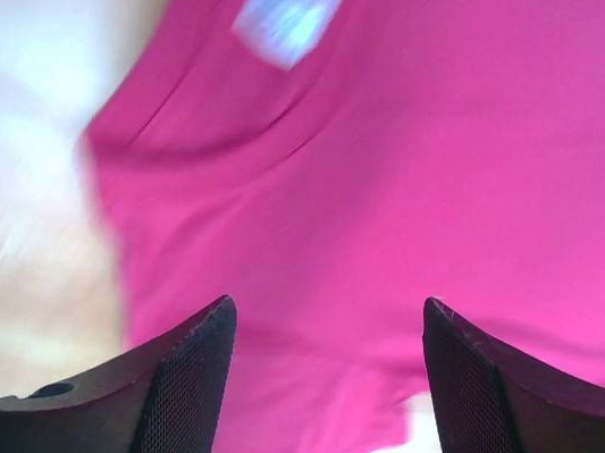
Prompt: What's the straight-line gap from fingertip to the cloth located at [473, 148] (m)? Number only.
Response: 0.155

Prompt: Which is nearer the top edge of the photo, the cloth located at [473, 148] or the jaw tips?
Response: the cloth located at [473, 148]

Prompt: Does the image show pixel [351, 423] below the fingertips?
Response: yes

